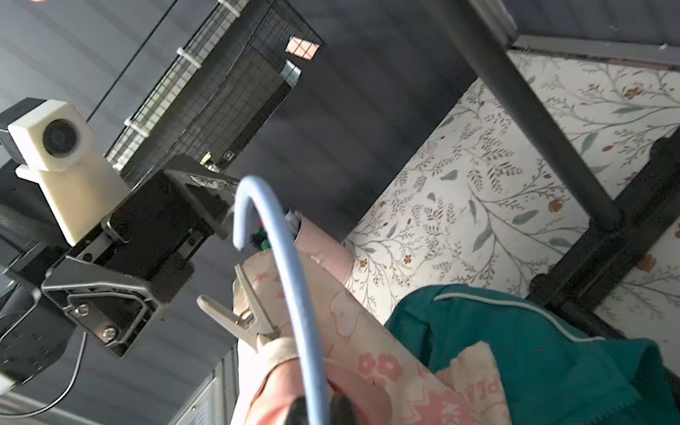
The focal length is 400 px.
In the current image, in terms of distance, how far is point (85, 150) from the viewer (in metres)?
0.246

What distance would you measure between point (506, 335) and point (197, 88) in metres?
0.506

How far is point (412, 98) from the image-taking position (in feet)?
2.334

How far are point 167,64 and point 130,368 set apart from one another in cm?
53.5

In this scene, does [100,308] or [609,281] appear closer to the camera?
[100,308]

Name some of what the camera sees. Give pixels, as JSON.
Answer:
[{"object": "blue hanger", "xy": [298, 286]}]

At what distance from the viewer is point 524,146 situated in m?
0.530

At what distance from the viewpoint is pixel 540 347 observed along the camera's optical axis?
0.292m

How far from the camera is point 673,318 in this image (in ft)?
1.084

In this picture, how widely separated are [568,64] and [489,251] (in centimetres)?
27.1

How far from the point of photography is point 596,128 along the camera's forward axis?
465 millimetres

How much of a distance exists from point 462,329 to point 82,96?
1.900ft

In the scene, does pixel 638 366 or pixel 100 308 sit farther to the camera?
pixel 638 366

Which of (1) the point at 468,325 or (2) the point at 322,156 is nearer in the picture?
(1) the point at 468,325

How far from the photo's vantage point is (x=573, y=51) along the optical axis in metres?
0.569

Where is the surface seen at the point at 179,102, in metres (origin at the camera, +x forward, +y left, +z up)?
(0.586, 0.240, 0.153)

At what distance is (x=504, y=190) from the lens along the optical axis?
1.698 feet

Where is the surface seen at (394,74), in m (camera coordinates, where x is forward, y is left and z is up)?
(0.686, -0.091, 0.222)
